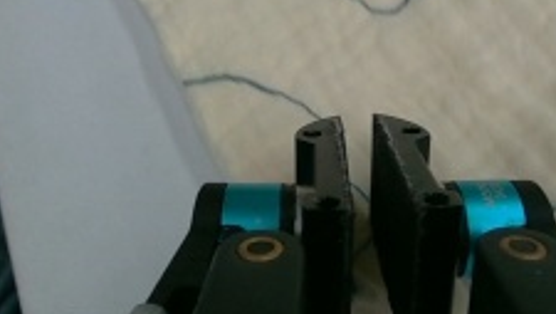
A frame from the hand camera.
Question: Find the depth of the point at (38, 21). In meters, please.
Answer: 0.173 m

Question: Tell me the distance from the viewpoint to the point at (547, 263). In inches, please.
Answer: 2.5 in

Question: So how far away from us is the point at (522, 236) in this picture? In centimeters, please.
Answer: 6.8 cm

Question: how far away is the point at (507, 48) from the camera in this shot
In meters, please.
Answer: 0.125 m

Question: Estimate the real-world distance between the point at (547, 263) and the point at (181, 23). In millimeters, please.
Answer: 122 mm

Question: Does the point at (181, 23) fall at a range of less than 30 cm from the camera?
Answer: yes

